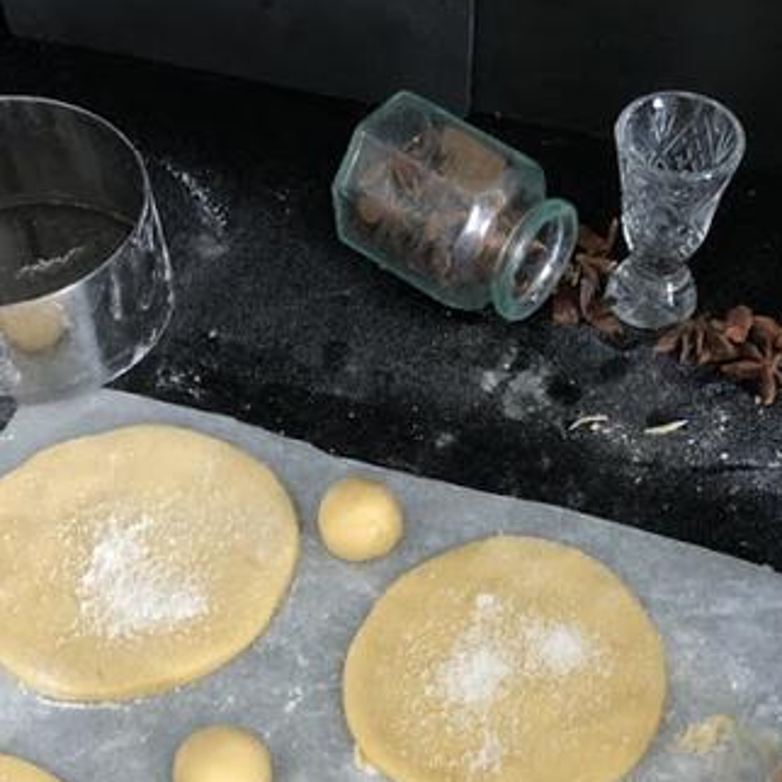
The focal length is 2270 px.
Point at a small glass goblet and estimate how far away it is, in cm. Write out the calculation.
Location: (669, 200)
Endpoints: (644, 329), (688, 93)
Apparent size = sqrt((688 - 644)**2 + (329 - 93)**2) = 240 px
True size ~ 8.1 cm
Depth = focal length * true size / apparent size = 2270 * 8.1 / 240 = 76.6 cm
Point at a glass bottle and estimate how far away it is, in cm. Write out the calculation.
Location: (452, 210)
Endpoints: (350, 142), (557, 280)
Apparent size = sqrt((557 - 350)**2 + (280 - 142)**2) = 249 px
True size ~ 8.5 cm
Depth = focal length * true size / apparent size = 2270 * 8.5 / 249 = 77.5 cm
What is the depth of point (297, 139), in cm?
84.1
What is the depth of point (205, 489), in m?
0.726
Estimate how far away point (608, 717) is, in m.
0.682
